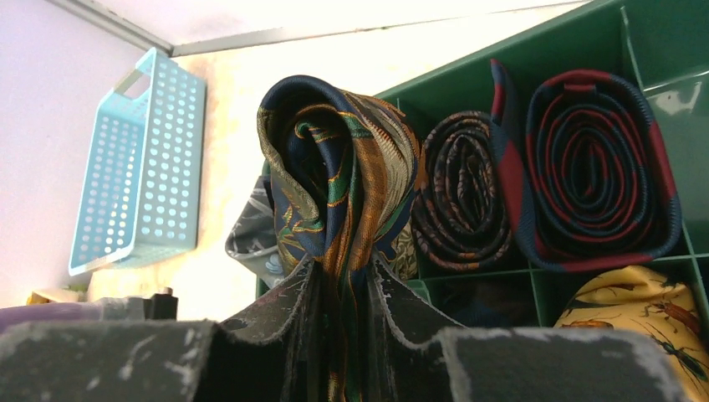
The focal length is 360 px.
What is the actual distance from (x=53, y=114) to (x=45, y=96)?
3.0 centimetres

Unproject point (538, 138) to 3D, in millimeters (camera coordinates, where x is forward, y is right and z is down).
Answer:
(193, 98, -35)

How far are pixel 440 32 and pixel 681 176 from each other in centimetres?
20.9

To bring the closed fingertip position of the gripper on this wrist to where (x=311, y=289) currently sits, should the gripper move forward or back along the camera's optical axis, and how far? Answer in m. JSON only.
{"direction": "back", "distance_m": 0.052}

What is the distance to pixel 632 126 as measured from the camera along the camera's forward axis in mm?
163

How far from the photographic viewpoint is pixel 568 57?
19.4cm

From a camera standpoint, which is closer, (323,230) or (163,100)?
(323,230)

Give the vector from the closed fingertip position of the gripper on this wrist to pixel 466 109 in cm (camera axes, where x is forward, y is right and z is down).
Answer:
(9.4, 7.9, -8.4)

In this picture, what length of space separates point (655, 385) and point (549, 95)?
192 millimetres

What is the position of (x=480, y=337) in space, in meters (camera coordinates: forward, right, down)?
(0.033, 0.012, 0.012)

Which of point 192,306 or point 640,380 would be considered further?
point 192,306

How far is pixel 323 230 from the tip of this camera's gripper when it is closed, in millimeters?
36

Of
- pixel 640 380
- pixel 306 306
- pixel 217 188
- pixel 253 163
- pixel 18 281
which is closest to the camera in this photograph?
pixel 640 380

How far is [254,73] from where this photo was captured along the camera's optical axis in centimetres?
48.5

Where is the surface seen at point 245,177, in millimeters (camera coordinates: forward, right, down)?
(446, -135, -32)

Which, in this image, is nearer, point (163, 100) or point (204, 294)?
point (204, 294)

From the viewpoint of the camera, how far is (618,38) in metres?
0.180

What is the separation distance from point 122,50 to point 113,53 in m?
0.017

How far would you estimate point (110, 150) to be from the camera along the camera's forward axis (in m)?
0.601

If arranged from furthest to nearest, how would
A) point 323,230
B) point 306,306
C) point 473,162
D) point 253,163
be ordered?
point 253,163 → point 473,162 → point 323,230 → point 306,306

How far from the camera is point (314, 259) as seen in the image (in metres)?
0.114

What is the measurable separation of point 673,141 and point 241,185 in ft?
1.322

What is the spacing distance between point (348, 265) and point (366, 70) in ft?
0.967

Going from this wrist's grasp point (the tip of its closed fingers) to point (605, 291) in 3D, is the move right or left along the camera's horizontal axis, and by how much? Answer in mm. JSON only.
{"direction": "right", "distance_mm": 116}

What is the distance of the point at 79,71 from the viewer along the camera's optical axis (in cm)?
64.2

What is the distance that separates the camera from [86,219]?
1.804ft

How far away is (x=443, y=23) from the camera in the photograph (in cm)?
31.5
